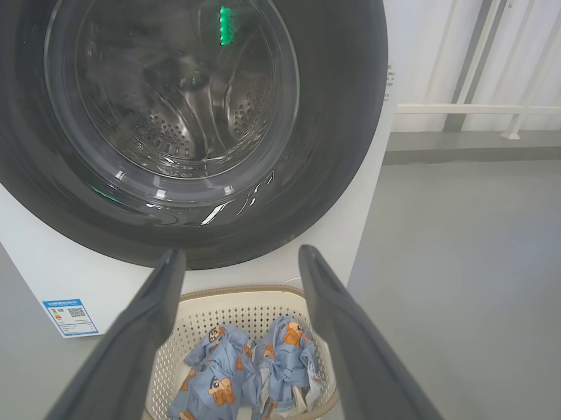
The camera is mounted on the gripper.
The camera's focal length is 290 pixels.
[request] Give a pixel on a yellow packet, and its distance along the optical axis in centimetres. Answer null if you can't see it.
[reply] null
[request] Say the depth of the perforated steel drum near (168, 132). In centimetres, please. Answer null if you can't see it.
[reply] The perforated steel drum near (168, 132) sits about 39.8 cm away.
